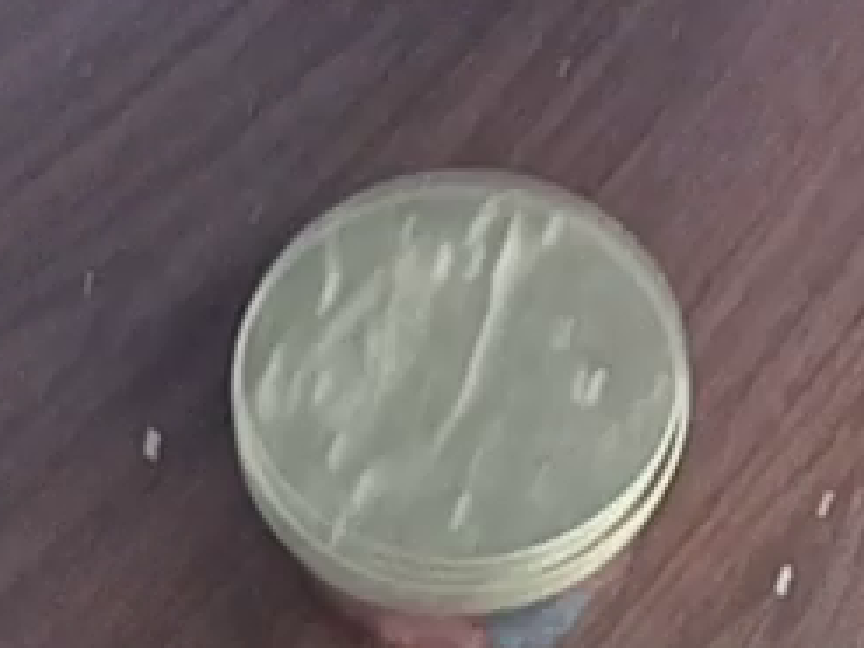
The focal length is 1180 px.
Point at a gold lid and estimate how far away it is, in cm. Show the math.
Position in the image: (463, 373)
Endpoints: (236, 387), (687, 387)
Size in pixels = 687 - 236 = 451 px
True size ≈ 8.2 cm
Distance = focal length * true size / size in pixels = 1180 * 8.2 / 451 = 21.5 cm
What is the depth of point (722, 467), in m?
0.260
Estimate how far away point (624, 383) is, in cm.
20.6
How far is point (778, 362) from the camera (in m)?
0.274
